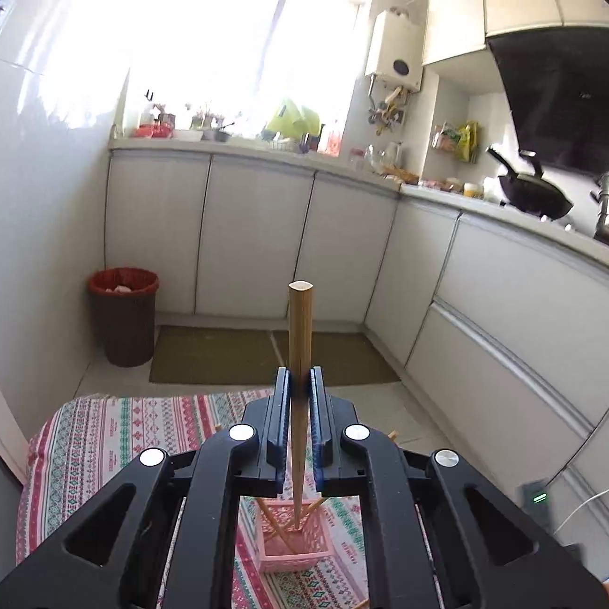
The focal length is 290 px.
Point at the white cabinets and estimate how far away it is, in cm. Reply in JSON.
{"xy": [255, 234], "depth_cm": 110.9}
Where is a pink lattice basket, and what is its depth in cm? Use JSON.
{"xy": [294, 537], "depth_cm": 30.4}
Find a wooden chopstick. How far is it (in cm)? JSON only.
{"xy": [300, 375], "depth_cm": 10.9}
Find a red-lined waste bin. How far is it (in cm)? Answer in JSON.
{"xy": [124, 319], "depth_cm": 82.4}
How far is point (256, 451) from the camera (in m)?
0.07
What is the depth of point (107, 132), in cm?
70.4
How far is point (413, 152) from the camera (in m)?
1.47
